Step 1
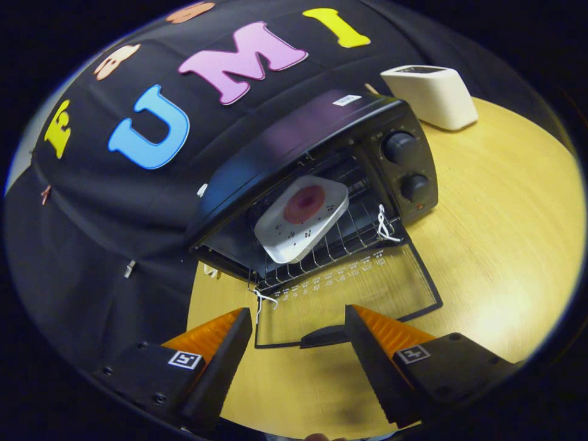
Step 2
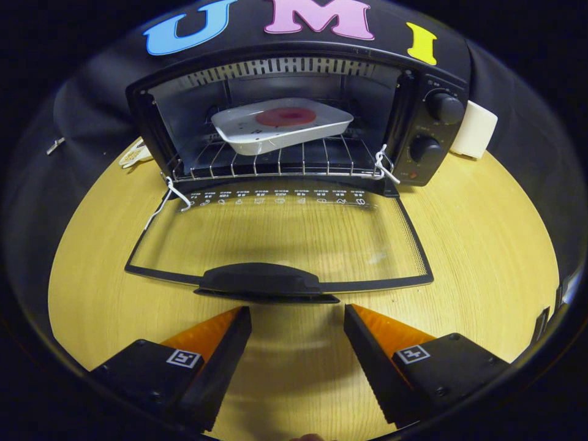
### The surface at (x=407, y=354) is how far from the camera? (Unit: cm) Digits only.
5.7

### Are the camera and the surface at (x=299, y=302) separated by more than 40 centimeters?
No.

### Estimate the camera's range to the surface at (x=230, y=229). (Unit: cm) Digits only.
21.4

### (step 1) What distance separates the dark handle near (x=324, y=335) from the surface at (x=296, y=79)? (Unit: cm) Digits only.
76.6

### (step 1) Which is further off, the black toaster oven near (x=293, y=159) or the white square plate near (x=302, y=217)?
white square plate

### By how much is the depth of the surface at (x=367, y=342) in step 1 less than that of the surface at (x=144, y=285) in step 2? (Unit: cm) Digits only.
8.7

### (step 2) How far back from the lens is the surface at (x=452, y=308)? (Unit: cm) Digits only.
13.8

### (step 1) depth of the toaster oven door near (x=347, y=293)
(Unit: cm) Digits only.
25.8

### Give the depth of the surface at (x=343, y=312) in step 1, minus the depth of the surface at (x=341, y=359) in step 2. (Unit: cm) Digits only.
11.9

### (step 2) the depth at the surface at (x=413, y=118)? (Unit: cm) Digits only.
14.1

